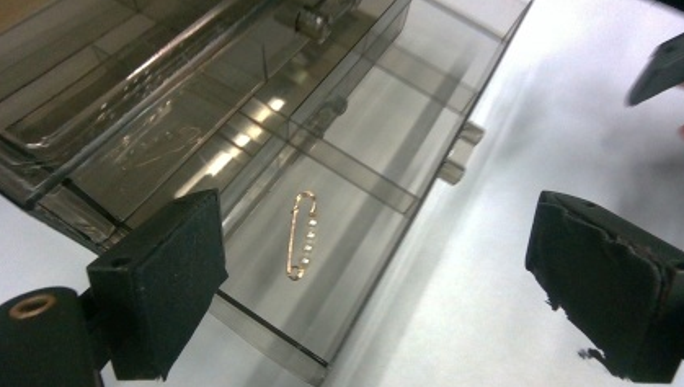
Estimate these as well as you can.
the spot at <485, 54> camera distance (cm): 27
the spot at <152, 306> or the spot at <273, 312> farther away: spot at <273, 312>
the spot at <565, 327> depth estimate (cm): 18
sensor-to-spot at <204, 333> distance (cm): 16
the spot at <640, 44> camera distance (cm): 29
